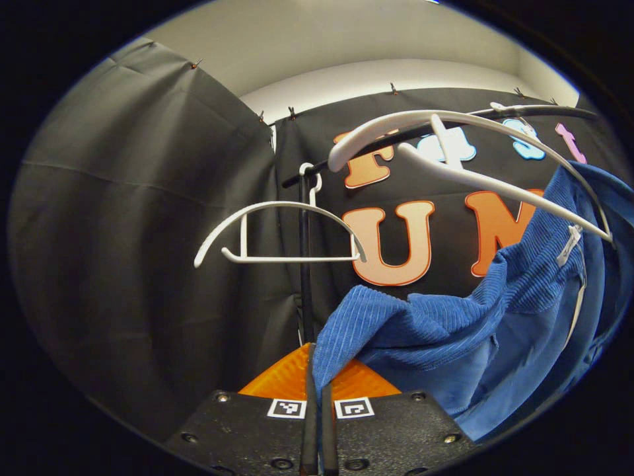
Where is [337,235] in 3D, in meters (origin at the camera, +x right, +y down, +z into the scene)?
(0.082, -0.014, 0.858)

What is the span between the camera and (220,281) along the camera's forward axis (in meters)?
0.535

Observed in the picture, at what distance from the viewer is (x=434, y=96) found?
2.064ft

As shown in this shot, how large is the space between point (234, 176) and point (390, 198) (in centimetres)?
54.8

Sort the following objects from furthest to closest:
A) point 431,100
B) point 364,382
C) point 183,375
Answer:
point 431,100 > point 183,375 > point 364,382

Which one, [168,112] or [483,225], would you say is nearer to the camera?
[168,112]

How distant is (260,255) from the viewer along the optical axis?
728 millimetres

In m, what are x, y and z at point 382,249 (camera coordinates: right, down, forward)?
(0.226, 0.045, 0.709)

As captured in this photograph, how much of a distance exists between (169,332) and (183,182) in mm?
421

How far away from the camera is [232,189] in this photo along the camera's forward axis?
2.113 feet

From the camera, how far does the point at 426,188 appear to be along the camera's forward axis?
24.91 inches

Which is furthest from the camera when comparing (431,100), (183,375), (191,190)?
(431,100)

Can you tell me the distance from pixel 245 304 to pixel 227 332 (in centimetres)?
12.2

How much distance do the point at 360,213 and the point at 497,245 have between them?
51.2 centimetres

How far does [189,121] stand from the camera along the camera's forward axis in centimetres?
46.2

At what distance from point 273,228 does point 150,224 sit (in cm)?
51.7

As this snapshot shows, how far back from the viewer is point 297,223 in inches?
33.82

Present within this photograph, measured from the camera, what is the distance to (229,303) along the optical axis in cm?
54.8

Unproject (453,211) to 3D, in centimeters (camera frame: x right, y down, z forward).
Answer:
(44.8, -10.2, 58.6)

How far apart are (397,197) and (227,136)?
25.80 inches

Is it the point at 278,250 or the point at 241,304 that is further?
the point at 278,250

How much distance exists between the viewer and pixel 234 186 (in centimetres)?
65.0

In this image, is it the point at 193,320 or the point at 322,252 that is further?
the point at 322,252
